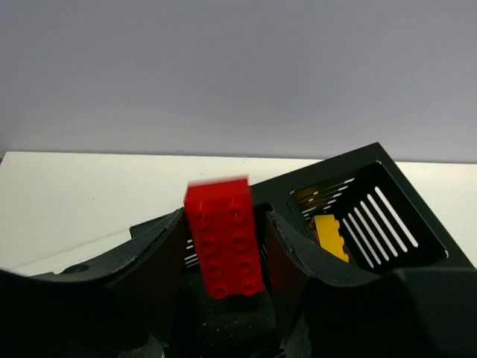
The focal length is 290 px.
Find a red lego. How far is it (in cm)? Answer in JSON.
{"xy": [219, 208], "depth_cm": 13.3}
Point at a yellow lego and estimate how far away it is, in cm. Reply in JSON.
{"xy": [323, 225], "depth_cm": 26.1}
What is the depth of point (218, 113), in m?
0.301
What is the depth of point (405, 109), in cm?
29.8
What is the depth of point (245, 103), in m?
0.289
